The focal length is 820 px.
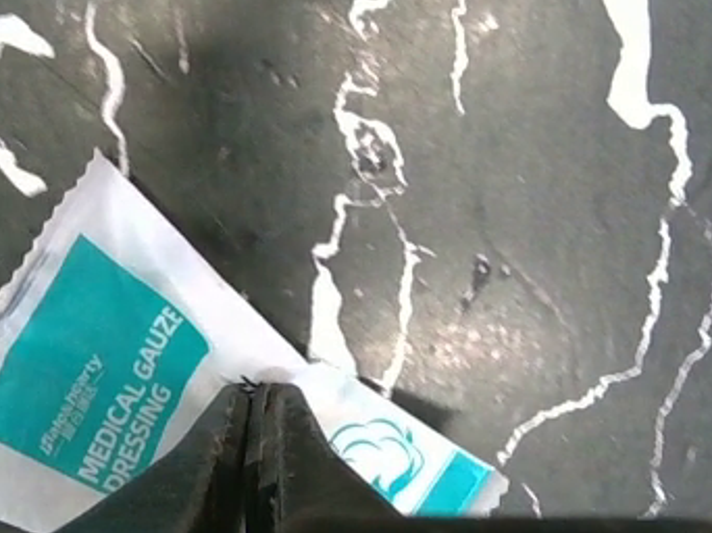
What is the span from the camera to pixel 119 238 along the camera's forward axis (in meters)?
0.141

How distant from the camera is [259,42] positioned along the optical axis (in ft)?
0.457

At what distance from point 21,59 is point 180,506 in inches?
3.40

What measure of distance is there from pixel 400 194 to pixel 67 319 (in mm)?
63

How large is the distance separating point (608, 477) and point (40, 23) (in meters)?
0.136

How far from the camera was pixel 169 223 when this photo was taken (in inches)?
5.63

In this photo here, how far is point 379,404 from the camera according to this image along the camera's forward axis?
156 mm

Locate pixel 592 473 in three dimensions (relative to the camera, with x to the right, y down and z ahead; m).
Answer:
(0.047, 0.042, 0.166)

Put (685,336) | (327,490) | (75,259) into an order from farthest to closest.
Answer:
(685,336) > (75,259) > (327,490)

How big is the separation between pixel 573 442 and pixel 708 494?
33 millimetres

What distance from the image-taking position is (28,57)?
0.440 feet

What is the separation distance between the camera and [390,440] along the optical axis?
15.7 centimetres

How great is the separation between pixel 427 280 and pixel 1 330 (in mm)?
77

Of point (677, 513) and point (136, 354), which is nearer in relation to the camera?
point (136, 354)

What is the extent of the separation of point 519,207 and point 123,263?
2.82 inches

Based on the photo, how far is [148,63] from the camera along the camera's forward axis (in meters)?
0.137

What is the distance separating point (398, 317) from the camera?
0.503 ft

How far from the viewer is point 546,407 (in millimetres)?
161

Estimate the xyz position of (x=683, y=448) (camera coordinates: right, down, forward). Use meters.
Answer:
(0.066, 0.037, 0.168)

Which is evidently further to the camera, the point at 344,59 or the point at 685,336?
the point at 685,336

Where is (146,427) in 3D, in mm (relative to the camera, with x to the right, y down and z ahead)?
(-38, 29, 143)

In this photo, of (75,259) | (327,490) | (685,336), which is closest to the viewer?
(327,490)

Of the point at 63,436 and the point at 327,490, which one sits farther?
the point at 63,436
